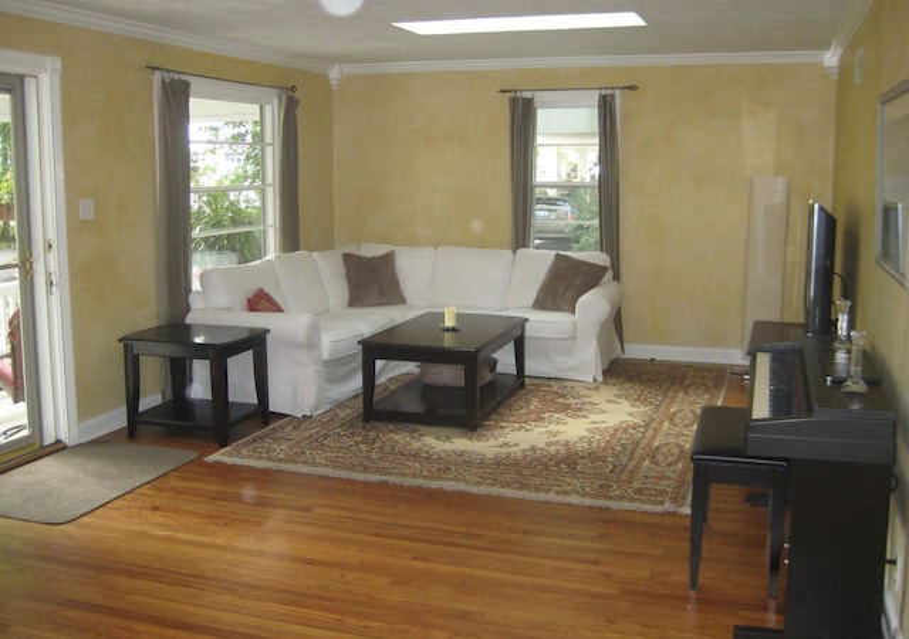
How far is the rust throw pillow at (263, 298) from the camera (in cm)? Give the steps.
Edge pixels: (246, 308), (284, 309)
Real span ≈ 24.0 cm
Apparent span = sqrt((284 - 246)^2 + (309 - 308)^2) = 38 px
Focal length ≈ 970 px
Depth = focal length * real span / apparent span = 970 * 24.0 / 38 = 612.6 cm
